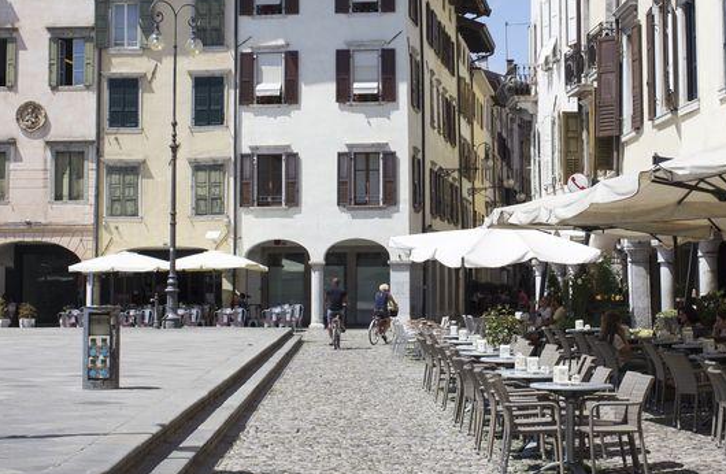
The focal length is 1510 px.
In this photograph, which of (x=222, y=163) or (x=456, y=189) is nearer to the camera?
(x=222, y=163)

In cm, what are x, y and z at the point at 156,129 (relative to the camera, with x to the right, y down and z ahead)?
(-676, -354, 4996)

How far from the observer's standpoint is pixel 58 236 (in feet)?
164

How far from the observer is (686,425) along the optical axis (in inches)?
610

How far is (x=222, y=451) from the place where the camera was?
47.1ft

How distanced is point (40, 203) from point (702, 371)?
123 ft

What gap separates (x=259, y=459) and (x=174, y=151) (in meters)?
34.1

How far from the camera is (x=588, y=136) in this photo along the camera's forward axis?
32.7m

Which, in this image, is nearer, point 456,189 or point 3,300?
point 3,300

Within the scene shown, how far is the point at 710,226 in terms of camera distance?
20.7m

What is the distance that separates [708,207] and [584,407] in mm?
4329

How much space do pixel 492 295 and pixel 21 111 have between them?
63.7ft

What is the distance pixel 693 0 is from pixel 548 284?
296 inches

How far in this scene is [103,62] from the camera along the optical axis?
165 feet

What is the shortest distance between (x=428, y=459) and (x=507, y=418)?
1616mm

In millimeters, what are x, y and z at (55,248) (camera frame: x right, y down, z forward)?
(-10246, 373, 51167)

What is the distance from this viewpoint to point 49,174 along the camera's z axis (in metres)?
50.1

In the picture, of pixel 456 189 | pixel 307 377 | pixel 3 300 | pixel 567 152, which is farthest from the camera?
pixel 456 189

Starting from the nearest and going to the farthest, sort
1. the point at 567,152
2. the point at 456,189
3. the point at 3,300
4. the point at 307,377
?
1. the point at 307,377
2. the point at 567,152
3. the point at 3,300
4. the point at 456,189

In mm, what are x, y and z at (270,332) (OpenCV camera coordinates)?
(-2387, 2460, 39548)

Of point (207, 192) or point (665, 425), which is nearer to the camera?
point (665, 425)

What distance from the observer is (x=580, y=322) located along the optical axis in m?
25.0

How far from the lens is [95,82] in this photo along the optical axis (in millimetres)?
50028
